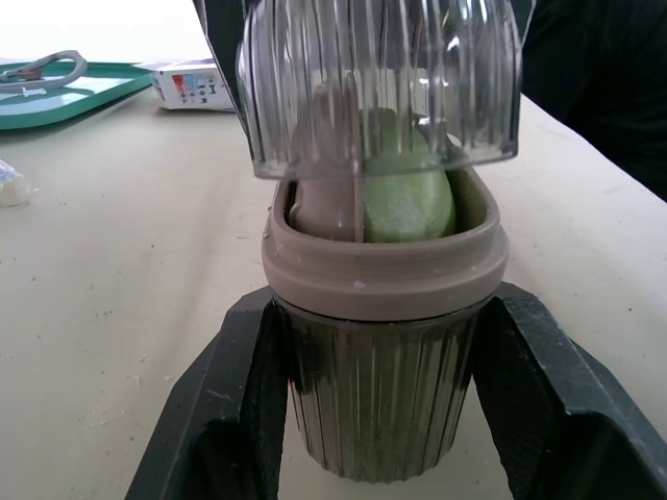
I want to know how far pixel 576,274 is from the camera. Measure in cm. about 18.9 cm
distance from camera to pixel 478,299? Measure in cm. about 6.8 cm
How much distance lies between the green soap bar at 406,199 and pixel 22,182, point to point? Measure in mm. about 278 mm
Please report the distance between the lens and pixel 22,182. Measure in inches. about 9.8 in
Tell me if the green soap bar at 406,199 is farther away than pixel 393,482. no
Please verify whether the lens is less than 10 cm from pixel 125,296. no
